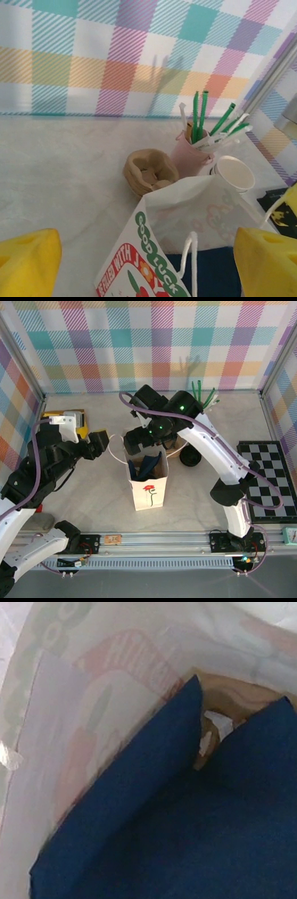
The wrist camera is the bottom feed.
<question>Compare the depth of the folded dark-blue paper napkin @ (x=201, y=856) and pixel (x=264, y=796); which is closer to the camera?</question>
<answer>the folded dark-blue paper napkin @ (x=201, y=856)</answer>
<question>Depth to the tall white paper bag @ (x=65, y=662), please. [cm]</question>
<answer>16 centimetres</answer>
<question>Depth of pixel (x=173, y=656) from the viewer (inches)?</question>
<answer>11 inches</answer>
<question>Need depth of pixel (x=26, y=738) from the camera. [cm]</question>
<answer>15 centimetres</answer>
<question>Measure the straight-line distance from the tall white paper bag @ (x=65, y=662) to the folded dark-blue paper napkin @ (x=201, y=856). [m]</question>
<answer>0.13 metres</answer>
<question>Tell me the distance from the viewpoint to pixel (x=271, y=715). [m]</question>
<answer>0.32 metres</answer>
